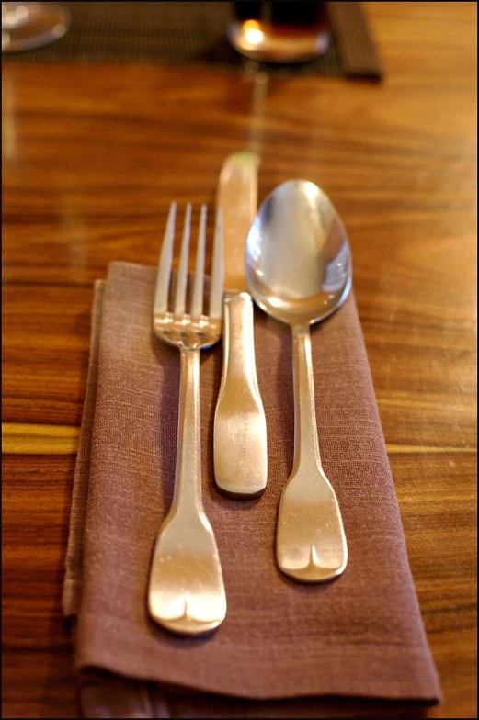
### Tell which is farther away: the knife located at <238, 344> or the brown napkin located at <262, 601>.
Comparing the knife located at <238, 344> with the brown napkin located at <262, 601>, the object at greater depth is the knife.

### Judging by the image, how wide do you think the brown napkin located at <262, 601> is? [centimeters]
Measured across, the brown napkin located at <262, 601> comes to 11.4 cm.

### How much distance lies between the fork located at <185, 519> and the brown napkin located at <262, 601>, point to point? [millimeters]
distance from the fork located at <185, 519> to the brown napkin located at <262, 601> is roughly 36 mm

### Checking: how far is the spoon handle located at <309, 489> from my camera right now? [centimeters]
From where the picture was taken, the spoon handle located at <309, 489> is about 34.9 cm away.

